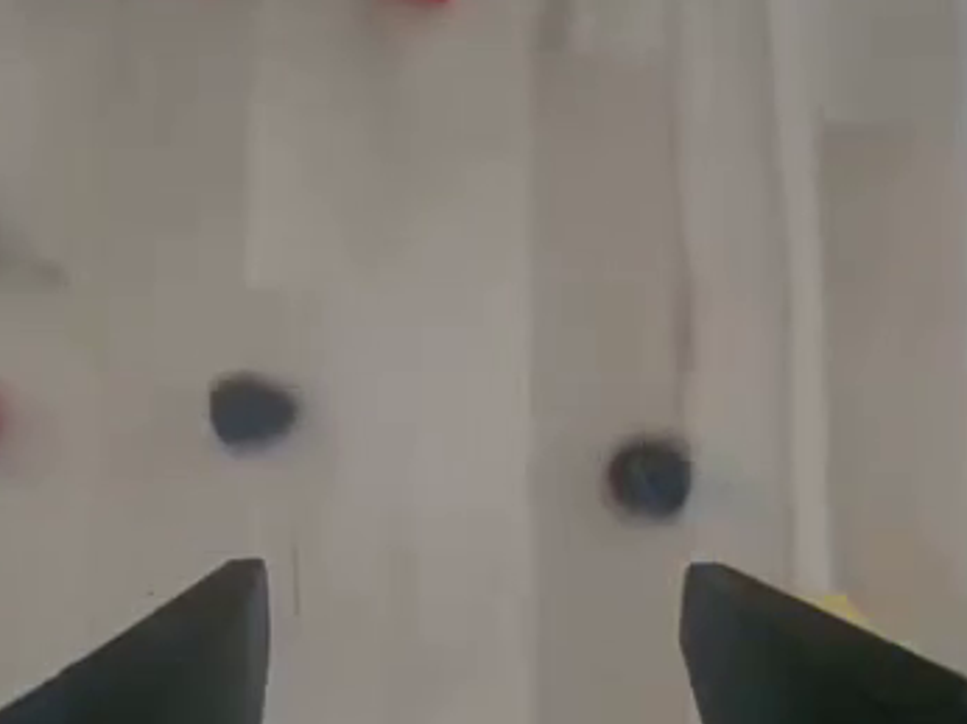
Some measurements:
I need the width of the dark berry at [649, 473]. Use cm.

2.5 cm

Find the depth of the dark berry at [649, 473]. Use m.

0.269 m

